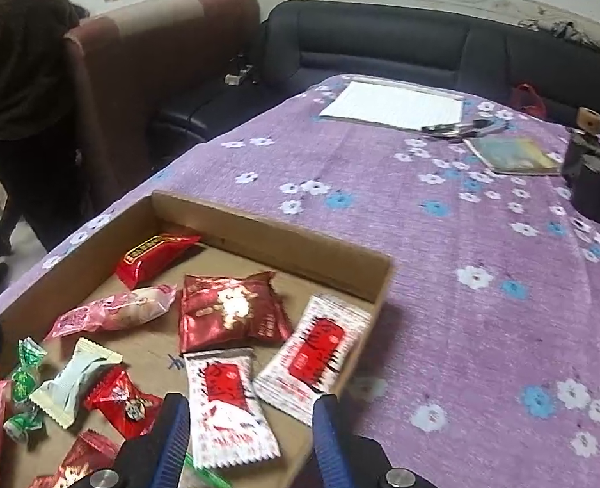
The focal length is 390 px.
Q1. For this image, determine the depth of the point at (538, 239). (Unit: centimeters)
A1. 30.5

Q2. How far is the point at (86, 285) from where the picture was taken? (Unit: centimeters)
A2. 25.8

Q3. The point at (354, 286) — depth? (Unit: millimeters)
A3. 245

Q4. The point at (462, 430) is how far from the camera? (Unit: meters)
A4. 0.179

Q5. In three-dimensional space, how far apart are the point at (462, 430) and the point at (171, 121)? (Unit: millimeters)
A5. 1306

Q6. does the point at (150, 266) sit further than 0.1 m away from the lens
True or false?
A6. True

